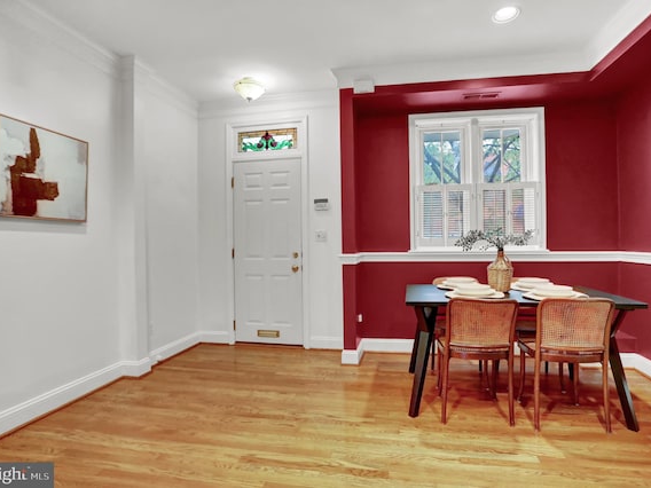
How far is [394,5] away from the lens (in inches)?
102

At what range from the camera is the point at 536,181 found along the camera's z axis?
369cm

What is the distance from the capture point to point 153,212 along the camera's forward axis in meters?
3.69

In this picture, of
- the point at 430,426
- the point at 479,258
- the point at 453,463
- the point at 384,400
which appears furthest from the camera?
the point at 479,258

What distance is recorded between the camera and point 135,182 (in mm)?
3390

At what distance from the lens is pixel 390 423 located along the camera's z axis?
7.88 ft

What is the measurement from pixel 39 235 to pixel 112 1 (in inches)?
67.5

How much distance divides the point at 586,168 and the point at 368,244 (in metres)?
2.32

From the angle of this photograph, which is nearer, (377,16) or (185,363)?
(377,16)

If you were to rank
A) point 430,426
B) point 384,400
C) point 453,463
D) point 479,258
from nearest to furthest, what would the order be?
point 453,463 < point 430,426 < point 384,400 < point 479,258

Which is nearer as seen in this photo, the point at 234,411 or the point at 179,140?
the point at 234,411

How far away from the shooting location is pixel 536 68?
3242mm

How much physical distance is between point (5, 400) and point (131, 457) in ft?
3.36

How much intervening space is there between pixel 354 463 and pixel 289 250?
2.52 metres

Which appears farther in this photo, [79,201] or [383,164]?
[383,164]

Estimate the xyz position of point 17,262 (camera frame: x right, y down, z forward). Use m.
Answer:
(-2.06, 0.13, 2.55)

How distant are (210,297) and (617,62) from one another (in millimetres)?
4520

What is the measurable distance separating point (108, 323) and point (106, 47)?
238 centimetres

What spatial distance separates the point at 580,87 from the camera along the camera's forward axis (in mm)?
3275

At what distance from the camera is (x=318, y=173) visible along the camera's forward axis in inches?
160

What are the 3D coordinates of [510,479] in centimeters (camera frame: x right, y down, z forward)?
(93, 118, 179)

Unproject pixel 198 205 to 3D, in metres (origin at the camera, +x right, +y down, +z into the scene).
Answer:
(-1.50, -0.46, 4.42)

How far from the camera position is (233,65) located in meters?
3.52
